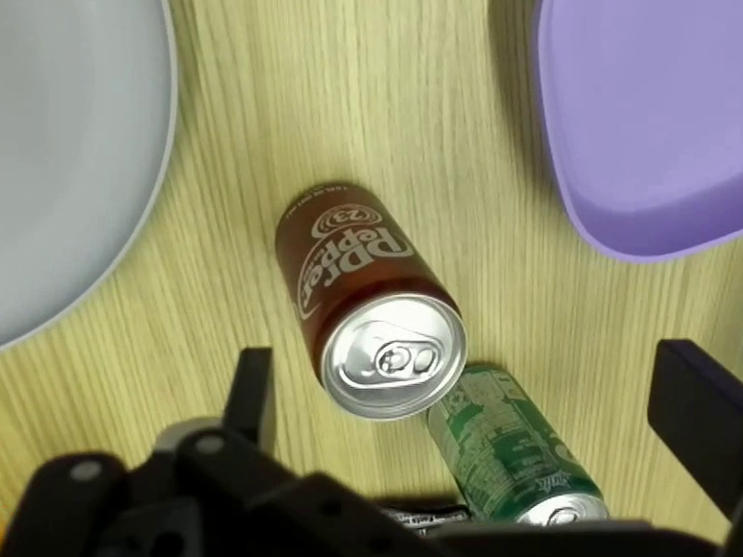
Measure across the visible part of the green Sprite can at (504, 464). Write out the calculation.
True size ≈ 5.5 cm
Edges: (463, 496), (552, 428)
Size in pixels = √((552 - 463)² + (496 - 428)²) = 112 px
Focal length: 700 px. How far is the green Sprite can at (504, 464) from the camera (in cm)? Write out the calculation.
Distance = focal length · true size / size in pixels = 700 · 5.5 / 112 = 34.4 cm
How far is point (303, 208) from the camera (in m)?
0.31
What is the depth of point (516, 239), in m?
0.36
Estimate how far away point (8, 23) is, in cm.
26.6
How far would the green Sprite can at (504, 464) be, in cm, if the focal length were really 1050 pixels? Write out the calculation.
Distance = focal length · true size / size in pixels = 1050 · 5.5 / 112 = 51.6 cm
